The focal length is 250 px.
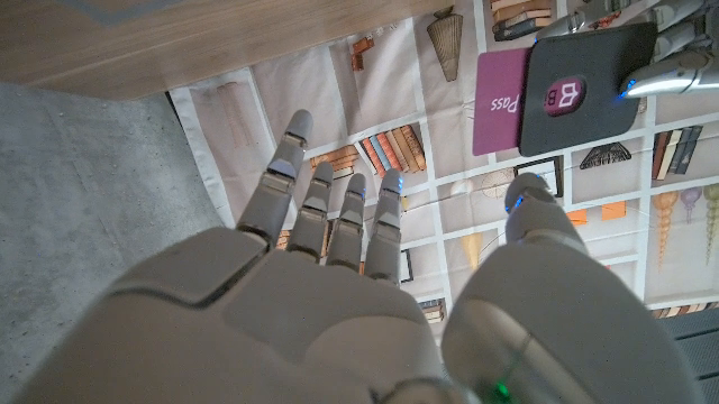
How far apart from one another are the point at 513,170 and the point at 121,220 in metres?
0.856

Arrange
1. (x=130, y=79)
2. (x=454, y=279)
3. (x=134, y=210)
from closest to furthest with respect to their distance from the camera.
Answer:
(x=130, y=79), (x=134, y=210), (x=454, y=279)

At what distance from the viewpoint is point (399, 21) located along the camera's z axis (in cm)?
53.2

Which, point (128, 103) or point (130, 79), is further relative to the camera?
point (128, 103)

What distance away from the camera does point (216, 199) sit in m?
0.595

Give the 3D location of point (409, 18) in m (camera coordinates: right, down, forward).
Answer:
(0.096, -0.377, 0.530)

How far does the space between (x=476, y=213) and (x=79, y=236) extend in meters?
0.797

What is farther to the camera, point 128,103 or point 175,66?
point 128,103

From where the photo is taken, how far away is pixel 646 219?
0.624 meters

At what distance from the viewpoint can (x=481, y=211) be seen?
2.095 ft

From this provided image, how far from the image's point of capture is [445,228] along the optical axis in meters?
0.655

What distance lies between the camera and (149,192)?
0.566 m

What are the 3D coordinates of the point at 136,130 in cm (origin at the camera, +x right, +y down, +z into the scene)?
(-51.6, -16.8, 56.6)

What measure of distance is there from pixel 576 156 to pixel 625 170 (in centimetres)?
12.2

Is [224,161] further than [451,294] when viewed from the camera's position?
No

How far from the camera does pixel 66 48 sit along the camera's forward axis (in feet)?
1.093

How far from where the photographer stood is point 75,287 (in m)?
0.392

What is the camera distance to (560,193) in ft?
2.030

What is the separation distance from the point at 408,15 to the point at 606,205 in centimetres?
63.4

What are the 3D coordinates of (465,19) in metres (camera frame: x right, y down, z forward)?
(0.217, -0.378, 0.534)

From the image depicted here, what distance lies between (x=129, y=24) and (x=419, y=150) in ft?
1.728

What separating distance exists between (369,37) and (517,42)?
322mm

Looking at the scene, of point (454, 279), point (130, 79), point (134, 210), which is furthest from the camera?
point (454, 279)
